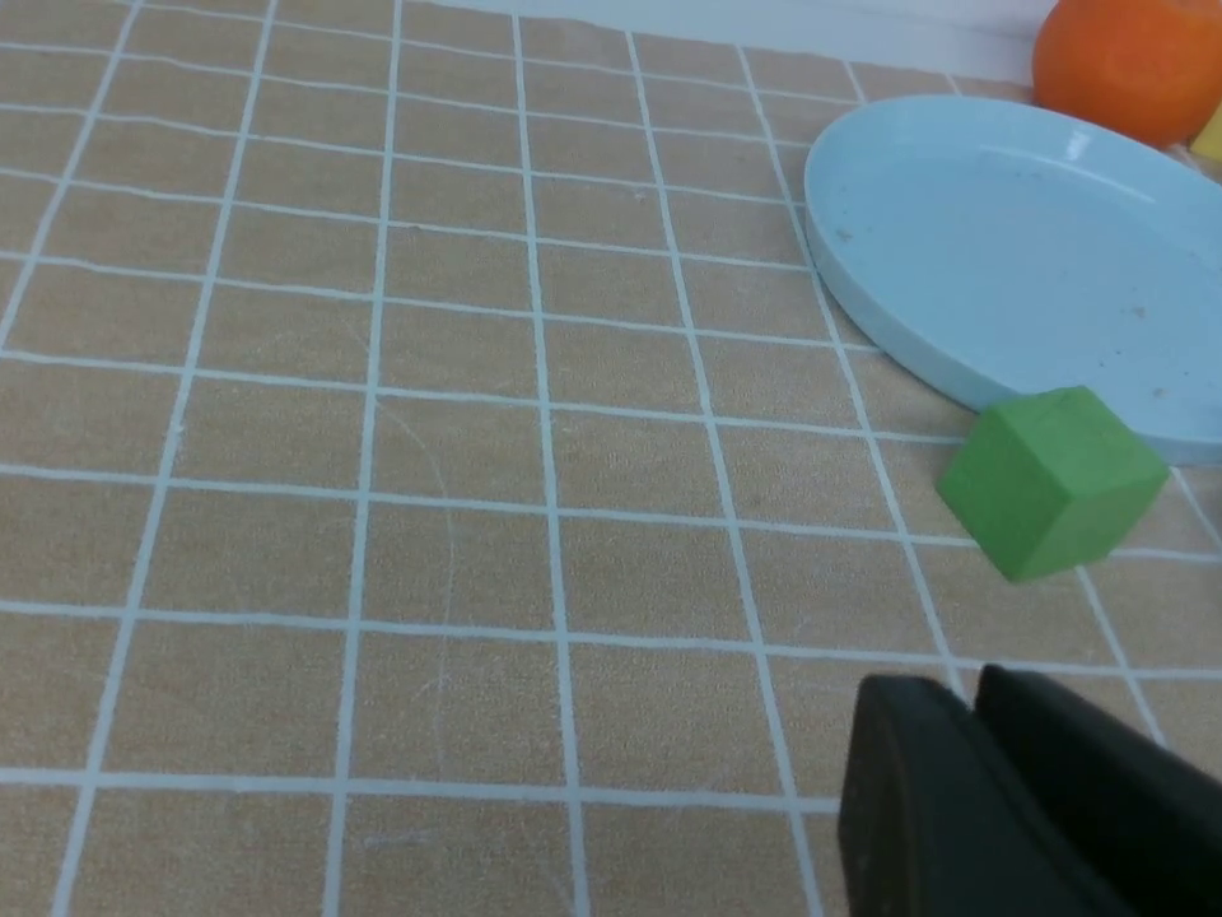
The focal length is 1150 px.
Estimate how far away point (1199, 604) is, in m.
0.308
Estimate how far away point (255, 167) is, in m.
0.371
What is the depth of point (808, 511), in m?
0.307
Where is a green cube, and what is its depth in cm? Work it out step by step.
Location: (1050, 482)
Edge pixels: (979, 417), (1115, 547)
Size in pixels = √((1115 − 979)² + (547 − 417)²) = 188 px
True size ≈ 5.1 cm
Depth = focal length × true size / size in pixels = 1150 × 5.1 / 188 = 31.2 cm
